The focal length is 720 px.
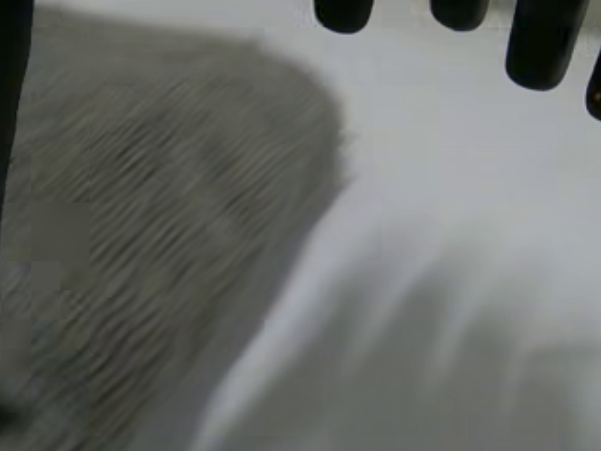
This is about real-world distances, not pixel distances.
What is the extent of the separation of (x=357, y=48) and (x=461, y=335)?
0.307 meters

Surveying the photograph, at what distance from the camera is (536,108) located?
1.408ft

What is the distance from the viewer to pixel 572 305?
0.247 meters

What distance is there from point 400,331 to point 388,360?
0.014 m

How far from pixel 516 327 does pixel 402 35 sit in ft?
1.168

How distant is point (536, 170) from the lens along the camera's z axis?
346 mm

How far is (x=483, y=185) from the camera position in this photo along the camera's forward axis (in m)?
0.324

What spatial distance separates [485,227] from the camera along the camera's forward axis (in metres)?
0.289

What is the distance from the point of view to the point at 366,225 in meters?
0.277

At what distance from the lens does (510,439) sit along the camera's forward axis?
19.1 centimetres

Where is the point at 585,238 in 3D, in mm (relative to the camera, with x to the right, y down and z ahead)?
(116, 5, 291)

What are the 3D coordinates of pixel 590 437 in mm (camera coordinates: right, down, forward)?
(80, 58, 193)

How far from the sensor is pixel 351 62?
1.520 feet

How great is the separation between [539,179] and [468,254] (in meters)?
0.091

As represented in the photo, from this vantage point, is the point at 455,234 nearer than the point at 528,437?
No

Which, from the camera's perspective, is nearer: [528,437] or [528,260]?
[528,437]

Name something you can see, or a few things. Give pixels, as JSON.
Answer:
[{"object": "towel", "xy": [161, 252]}]
